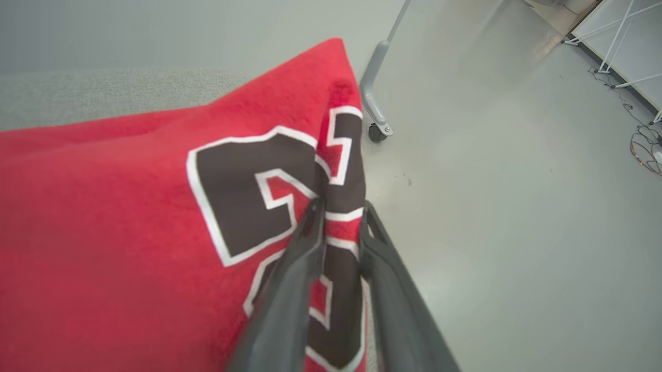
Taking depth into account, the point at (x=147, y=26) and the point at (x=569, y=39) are 338.5 centimetres apart.
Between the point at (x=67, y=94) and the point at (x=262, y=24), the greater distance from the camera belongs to the point at (x=262, y=24).
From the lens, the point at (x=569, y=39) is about 231.7 centimetres away.
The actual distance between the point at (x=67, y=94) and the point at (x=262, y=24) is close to 41.7 centimetres.
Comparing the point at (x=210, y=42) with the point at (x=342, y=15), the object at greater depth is the point at (x=342, y=15).
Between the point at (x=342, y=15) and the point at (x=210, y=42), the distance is 30.5 centimetres.
